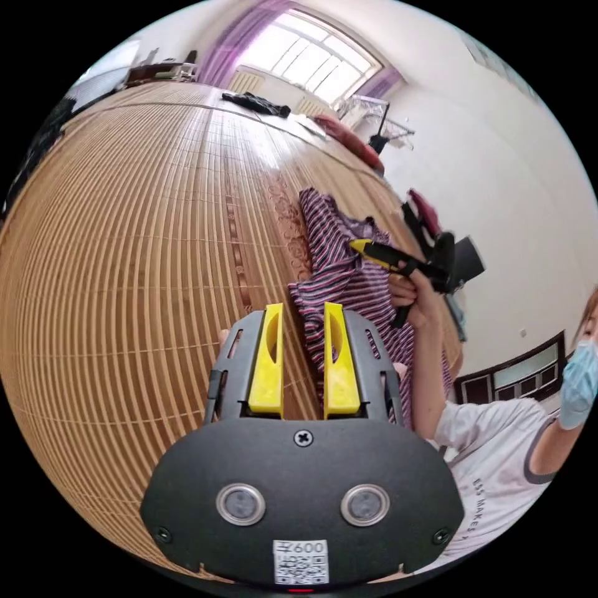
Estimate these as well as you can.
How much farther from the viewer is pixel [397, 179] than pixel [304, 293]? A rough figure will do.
266cm
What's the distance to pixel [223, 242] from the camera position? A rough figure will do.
23cm
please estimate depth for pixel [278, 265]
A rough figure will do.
28cm
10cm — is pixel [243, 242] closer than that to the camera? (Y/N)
N
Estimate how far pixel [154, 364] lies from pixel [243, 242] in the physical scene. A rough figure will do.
21cm
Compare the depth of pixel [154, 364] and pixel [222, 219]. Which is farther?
pixel [222, 219]
